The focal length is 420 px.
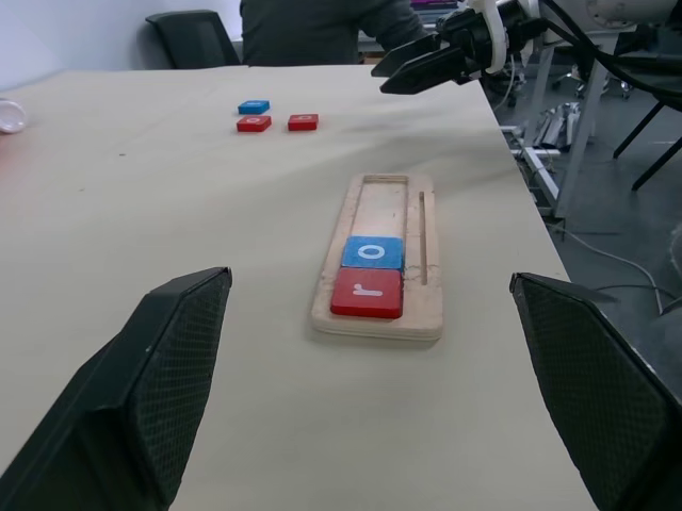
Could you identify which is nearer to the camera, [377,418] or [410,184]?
[377,418]

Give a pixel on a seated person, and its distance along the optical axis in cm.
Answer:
(320, 27), 90.1 cm

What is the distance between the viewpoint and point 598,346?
0.068 m

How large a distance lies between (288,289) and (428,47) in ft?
0.919

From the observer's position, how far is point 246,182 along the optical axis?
1.037ft

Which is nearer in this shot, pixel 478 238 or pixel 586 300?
pixel 586 300

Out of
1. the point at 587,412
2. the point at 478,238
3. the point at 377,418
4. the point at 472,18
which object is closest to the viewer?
the point at 587,412

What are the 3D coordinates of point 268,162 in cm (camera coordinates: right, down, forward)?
(-6.0, -8.1, 35.0)

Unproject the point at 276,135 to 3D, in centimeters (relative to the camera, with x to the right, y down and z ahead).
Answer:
(-6.1, -12.1, 40.7)

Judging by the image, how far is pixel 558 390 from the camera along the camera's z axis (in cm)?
8.0

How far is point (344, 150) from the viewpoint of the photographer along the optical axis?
36.0cm

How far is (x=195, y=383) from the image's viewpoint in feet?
0.253

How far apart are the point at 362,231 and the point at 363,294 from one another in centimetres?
6.5

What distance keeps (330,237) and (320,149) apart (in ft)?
0.488

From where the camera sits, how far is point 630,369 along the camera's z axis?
0.202 ft

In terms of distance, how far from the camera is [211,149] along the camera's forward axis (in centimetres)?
38.2

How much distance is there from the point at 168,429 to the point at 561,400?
0.072 metres

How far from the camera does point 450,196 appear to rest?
0.919 feet
